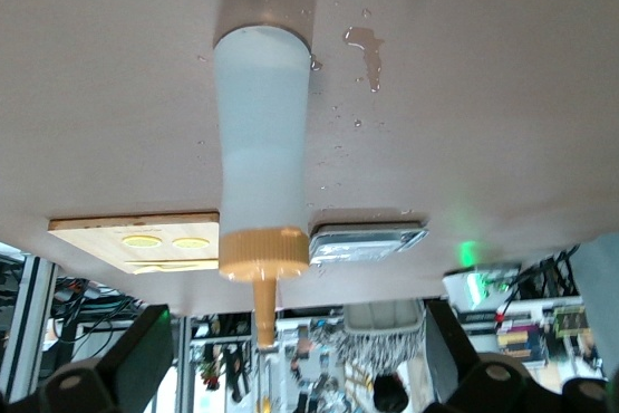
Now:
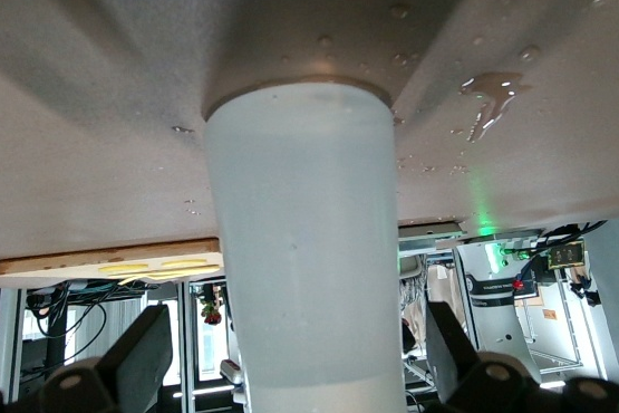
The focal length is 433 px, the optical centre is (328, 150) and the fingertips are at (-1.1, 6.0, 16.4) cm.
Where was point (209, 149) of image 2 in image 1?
[214, 71]
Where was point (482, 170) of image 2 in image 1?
[400, 131]
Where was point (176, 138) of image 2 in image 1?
[198, 66]
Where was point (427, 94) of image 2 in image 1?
[327, 43]
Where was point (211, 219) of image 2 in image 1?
[214, 176]
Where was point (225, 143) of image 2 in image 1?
[222, 66]
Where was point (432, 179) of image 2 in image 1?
[367, 139]
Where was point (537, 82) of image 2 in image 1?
[386, 36]
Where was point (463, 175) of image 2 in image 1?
[388, 135]
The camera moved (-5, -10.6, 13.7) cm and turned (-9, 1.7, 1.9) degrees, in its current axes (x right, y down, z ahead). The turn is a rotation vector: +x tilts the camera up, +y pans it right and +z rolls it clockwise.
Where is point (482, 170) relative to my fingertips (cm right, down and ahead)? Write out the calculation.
In image 1: (400, 131)
Lens distortion: small
Corrected for the turn = (400, 131) rotated by (9, -1.7, -1.9) degrees = (386, 60)
Disparity in y = 60 − 170 = -110 px
Pixels from centre = 60 − 150 = -90 px
Depth = (focal length × move down − pixels from centre × move ahead) ÷ disparity = (433 × (-10.6) − (-90) × 13.7) ÷ (-110) = (-4589.8 − (-1233)) ÷ (-110) = -3356.8 ÷ (-110) = 30.5 cm
Right of the camera = (x − centre x) × depth ÷ focal length = (482 − 328) × 30.5 ÷ 433 = 10.8 cm
Down from the camera = (y − centre y) × depth ÷ focal length = (170 − 150) × 30.5 ÷ 433 = 1.4 cm
From the fingertips = (right, down, depth) − fingertips = (10.8, 1.4, 30.5) − (-1.1, 6.0, 16.4) = (11.9, -4.6, 14.1) cm
Would the fingertips close on that exact spot? no
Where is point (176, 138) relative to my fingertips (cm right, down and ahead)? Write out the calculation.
In image 1: (198, 66)
Lens distortion: small
Corrected for the turn = (198, 66) rotated by (9, -1.7, -1.9) degrees = (174, -4)
Disparity in y = -4 − 138 = -142 px
Pixels from centre = -4 − 150 = -154 px
Depth = (focal length × move down − pixels from centre × move ahead) ÷ disparity = (433 × (-10.6) − (-154) × 13.7) ÷ (-142) = (-4589.8 − (-2109.8)) ÷ (-142) = -2480 ÷ (-142) = 17.5 cm
Right of the camera = (x − centre x) × depth ÷ focal length = (176 − 328) × 17.5 ÷ 433 = -6.1 cm
Down from the camera = (y − centre y) × depth ÷ focal length = (138 − 150) × 17.5 ÷ 433 = -0.5 cm
From the fingertips = (right, down, depth) − fingertips = (-6.1, -0.5, 17.5) − (-1.1, 6.0, 16.4) = (-5.0, -6.5, 1.1) cm
Would the fingertips close on that exact spot? no
